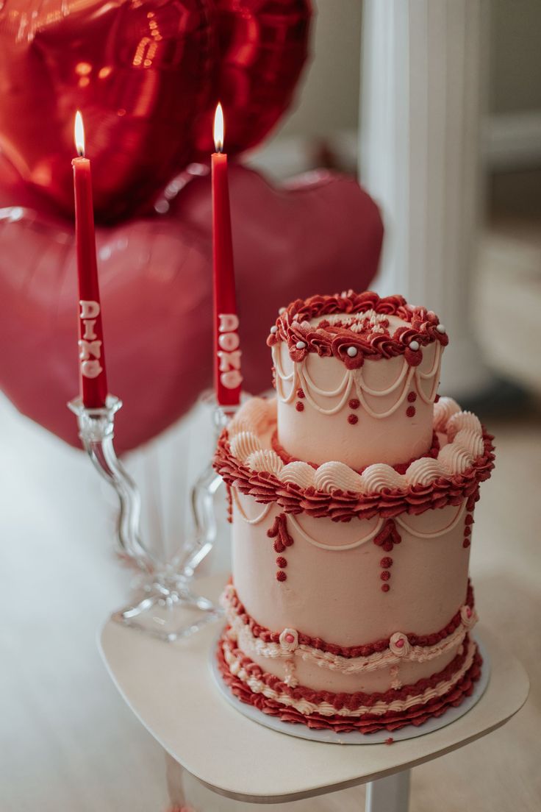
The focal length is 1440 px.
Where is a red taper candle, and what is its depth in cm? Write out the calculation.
Pixel: (224, 279)
Endpoints: (219, 104), (226, 406)
Span in the image = sqrt((226 - 219)^2 + (406 - 104)^2) = 302 px
Real span: about 24.4 cm
Depth = focal length * real span / span in the image = 1440 * 24.4 / 302 = 116.3 cm
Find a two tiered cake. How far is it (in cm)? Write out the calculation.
Pixel: (352, 522)
Endpoints: (345, 730), (359, 295)
Span in the image = sqrt((359 - 345)^2 + (730 - 295)^2) = 435 px
Real span: about 32.4 cm
Depth = focal length * real span / span in the image = 1440 * 32.4 / 435 = 107.3 cm
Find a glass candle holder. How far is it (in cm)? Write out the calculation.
Pixel: (158, 571)
Endpoints: (117, 398), (185, 634)
Span in the image = sqrt((185 - 117)^2 + (634 - 398)^2) = 246 px
Real span: about 21.2 cm
Depth = focal length * real span / span in the image = 1440 * 21.2 / 246 = 124.1 cm
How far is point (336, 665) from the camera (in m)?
1.074
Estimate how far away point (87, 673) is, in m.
1.587
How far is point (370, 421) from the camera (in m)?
1.056
